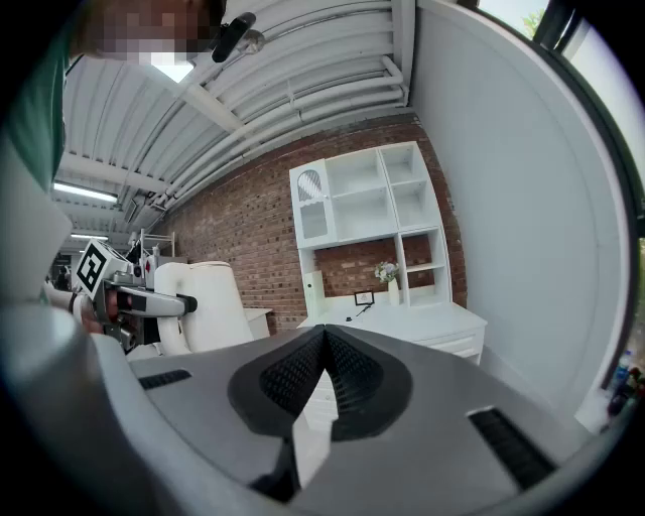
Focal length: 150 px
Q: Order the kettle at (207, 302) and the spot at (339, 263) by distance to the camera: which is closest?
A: The kettle at (207, 302)
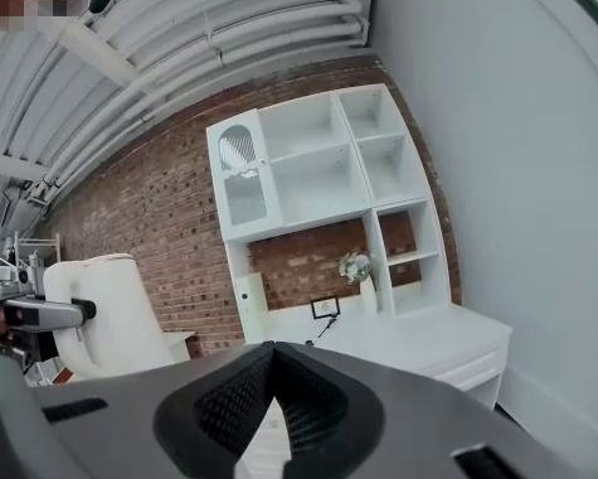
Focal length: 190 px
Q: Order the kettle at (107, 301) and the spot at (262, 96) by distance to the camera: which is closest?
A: The kettle at (107, 301)
